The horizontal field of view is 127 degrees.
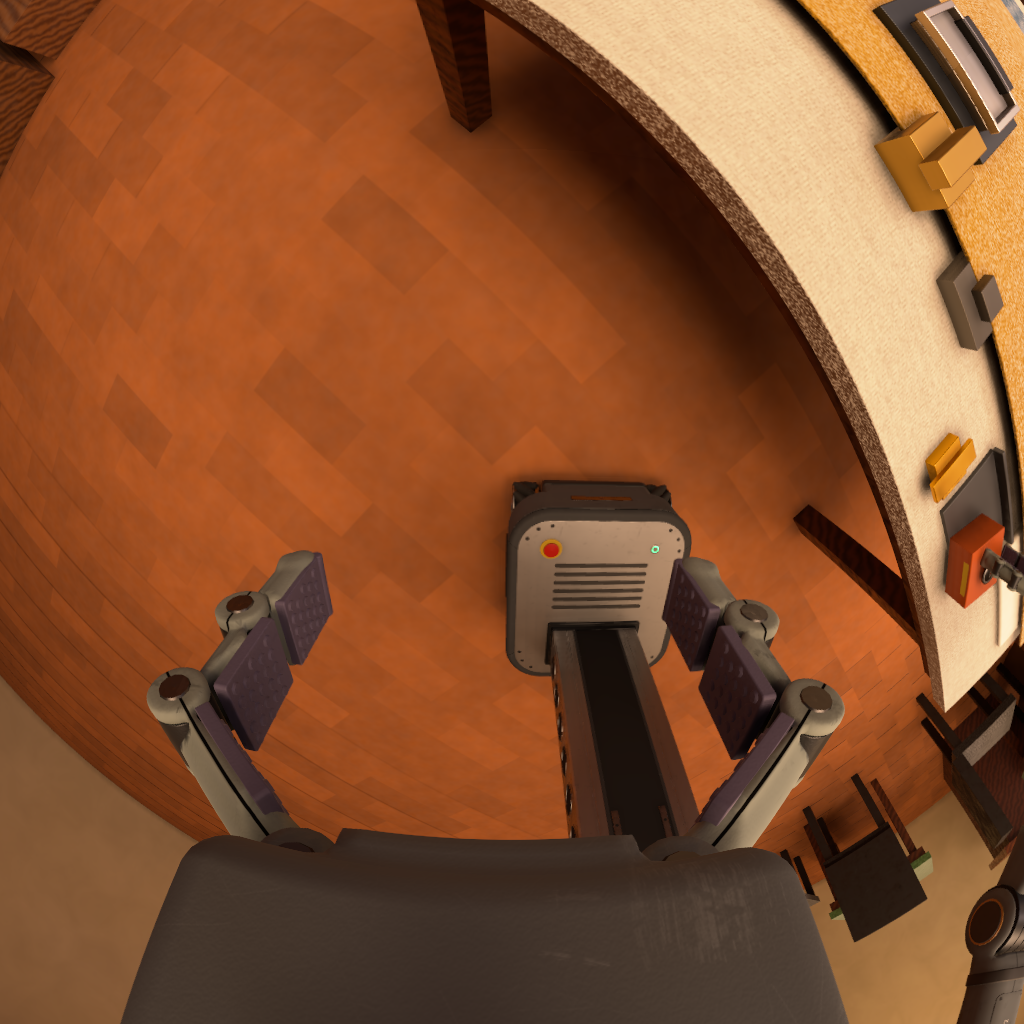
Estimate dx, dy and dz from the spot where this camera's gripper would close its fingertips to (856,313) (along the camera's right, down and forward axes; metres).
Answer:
(0.330, -0.210, 0.185)

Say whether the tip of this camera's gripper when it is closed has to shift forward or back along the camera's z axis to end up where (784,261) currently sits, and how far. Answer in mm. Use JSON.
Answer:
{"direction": "forward", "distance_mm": 174}

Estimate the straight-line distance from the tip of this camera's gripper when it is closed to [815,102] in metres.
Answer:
0.503

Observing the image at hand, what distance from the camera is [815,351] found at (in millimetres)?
383

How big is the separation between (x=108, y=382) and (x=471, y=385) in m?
1.171

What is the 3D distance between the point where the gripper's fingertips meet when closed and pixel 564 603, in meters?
0.920

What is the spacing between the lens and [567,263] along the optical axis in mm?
959

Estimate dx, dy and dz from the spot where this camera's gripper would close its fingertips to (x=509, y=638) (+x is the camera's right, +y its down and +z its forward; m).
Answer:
(-0.001, 0.278, 0.934)

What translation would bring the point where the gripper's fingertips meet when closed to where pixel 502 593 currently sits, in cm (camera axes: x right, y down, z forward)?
(-2.3, 21.1, 117.4)

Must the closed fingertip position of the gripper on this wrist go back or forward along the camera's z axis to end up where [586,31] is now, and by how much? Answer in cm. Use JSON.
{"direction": "forward", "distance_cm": 9.0}

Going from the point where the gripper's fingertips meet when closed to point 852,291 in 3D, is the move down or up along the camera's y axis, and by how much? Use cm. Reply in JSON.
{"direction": "up", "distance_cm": 22.9}

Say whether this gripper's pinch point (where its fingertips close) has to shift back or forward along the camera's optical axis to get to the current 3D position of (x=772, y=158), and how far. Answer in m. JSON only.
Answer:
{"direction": "forward", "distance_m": 0.132}

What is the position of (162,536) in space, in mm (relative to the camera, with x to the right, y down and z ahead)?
(-1162, 81, 1232)

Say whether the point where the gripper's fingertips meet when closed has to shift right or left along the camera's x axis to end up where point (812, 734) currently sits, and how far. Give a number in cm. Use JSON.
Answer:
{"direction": "right", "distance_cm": 6.4}

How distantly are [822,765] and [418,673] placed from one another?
2177mm

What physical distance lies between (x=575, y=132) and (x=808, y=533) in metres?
1.235

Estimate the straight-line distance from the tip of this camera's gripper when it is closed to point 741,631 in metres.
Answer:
0.071

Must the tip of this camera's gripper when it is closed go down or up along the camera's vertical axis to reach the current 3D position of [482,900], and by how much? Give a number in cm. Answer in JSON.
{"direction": "down", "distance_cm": 1.7}

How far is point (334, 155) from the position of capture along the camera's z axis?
32.53 inches

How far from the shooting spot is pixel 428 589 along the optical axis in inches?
51.37
